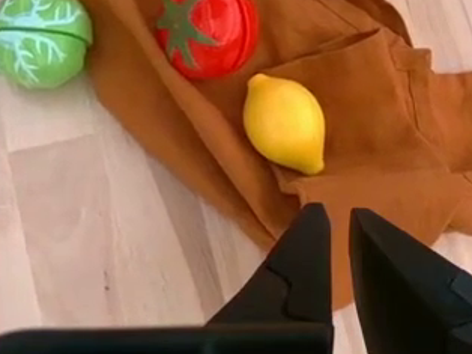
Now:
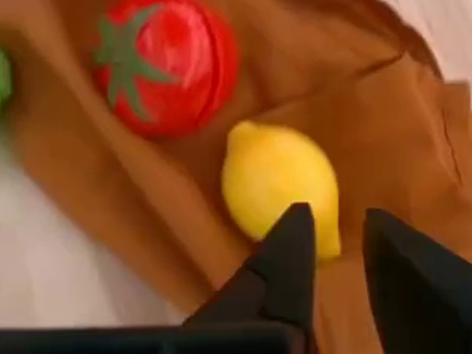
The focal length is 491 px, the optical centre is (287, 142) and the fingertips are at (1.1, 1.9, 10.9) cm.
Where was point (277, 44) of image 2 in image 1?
[286, 13]
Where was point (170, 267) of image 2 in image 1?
[205, 172]
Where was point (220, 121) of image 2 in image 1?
[243, 69]
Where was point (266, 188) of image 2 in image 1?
[275, 123]
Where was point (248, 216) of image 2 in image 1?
[261, 140]
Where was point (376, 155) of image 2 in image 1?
[355, 102]
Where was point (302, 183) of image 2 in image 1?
[300, 121]
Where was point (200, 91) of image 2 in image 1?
[232, 50]
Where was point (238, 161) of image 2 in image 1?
[255, 103]
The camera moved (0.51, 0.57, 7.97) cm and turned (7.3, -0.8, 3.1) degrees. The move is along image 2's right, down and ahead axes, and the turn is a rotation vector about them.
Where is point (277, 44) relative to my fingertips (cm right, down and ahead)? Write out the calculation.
In image 1: (286, 13)
Lens distortion: small
Without the rotation = (286, 13) rotated by (-7.3, 0.8, -3.1) degrees = (288, 78)
Parallax in y = 78 − 44 = 34 px
Pixels from centre = 78 − 142 = -64 px
Depth = (focal length × move down − pixels from centre × move ahead) ÷ parallax = (491 × 0.57 − (-64) × 7.97) ÷ 34 = (279.87 − (-510.08)) ÷ 34 = 789.95 ÷ 34 = 23.2 cm
Right of the camera = (x − centre x) × depth ÷ focal length = (277 − 287) × 23.2 ÷ 491 = -0.5 cm
Down from the camera = (y − centre y) × depth ÷ focal length = (44 − 142) × 23.2 ÷ 491 = -4.6 cm
Offset = (right, down, depth) − fingertips = (-0.5, -4.6, 23.2) − (1.1, 1.9, 10.9) = (-1.6, -6.5, 12.3) cm
Would the fingertips close on that exact spot? no
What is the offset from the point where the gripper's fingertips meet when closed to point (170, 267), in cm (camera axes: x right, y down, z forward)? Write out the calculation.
In image 1: (205, 172)
Lens distortion: small
Without the rotation = (205, 172) rotated by (-7.3, 0.8, -3.1) degrees = (214, 240)
Parallax in x = 214 − 170 = 44 px
Pixels from centre = 214 − 287 = -73 px
Depth = (focal length × move right − pixels from centre × move ahead) ÷ parallax = (491 × 0.51 − (-73) × 7.97) ÷ 44 = (250.41 − (-581.81)) ÷ 44 = 832.22 ÷ 44 = 18.9 cm
Right of the camera = (x − centre x) × depth ÷ focal length = (170 − 287) × 18.9 ÷ 491 = -4.5 cm
Down from the camera = (y − centre y) × depth ÷ focal length = (267 − 142) × 18.9 ÷ 491 = 4.8 cm
Offset = (right, down, depth) − fingertips = (-4.5, 4.8, 18.9) − (1.1, 1.9, 10.9) = (-5.6, 2.9, 8.0) cm
Would the fingertips close on that exact spot? no
